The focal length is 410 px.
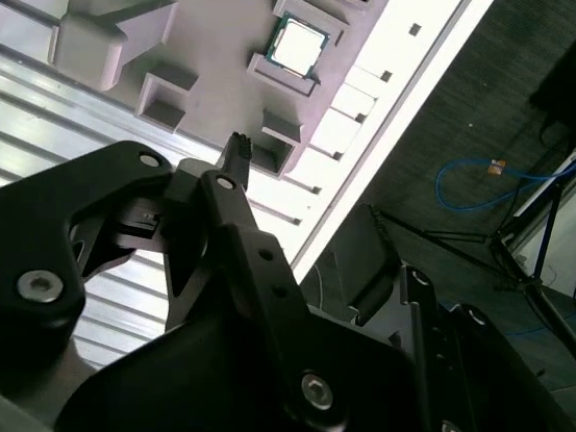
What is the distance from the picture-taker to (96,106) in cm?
35.4

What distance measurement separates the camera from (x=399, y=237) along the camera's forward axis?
57.27 inches

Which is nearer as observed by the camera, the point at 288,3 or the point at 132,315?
the point at 288,3

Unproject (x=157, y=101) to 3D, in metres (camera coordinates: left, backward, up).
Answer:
(0.108, -0.338, 0.095)

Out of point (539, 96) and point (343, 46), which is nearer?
point (343, 46)

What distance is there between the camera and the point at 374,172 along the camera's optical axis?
0.388m

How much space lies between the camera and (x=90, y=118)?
359 millimetres

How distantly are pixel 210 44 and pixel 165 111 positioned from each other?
0.065m

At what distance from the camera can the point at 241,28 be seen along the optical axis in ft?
1.034

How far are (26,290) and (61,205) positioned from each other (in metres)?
0.023

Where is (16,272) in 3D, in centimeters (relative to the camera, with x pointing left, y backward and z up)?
(4.3, -6.2, -0.9)

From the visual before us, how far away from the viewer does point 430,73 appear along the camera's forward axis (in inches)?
13.39

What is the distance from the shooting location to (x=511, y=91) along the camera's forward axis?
1188mm

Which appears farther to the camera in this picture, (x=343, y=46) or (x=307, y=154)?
(x=307, y=154)

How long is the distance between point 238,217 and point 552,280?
157.1cm

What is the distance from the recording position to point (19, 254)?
0.065 m

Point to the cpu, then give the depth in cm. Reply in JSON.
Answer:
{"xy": [298, 45], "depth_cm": 30.9}
